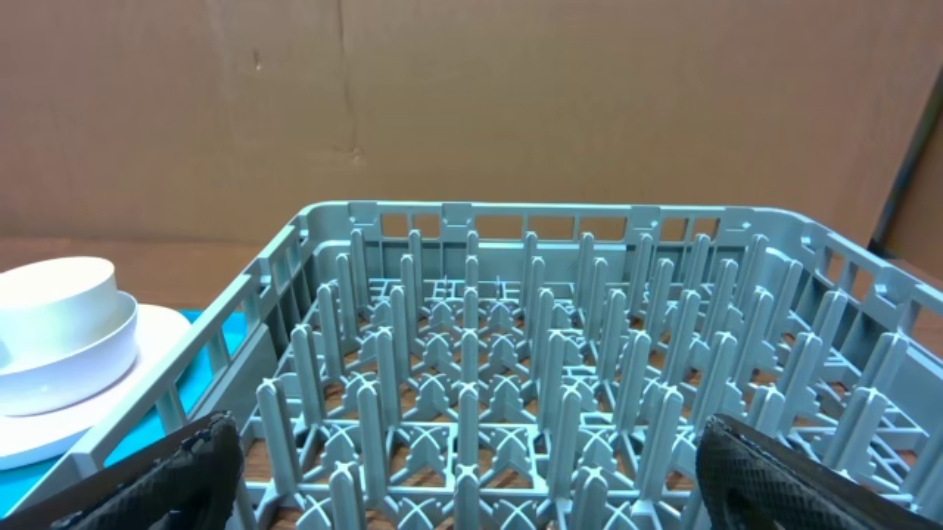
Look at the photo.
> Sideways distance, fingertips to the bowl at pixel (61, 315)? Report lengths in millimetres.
left 282 mm
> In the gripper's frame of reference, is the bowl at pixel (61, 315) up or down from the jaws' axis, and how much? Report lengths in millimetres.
down 98 mm
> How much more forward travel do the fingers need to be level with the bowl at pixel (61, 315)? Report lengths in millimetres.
208 mm
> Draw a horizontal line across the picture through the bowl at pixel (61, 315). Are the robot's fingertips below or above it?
below
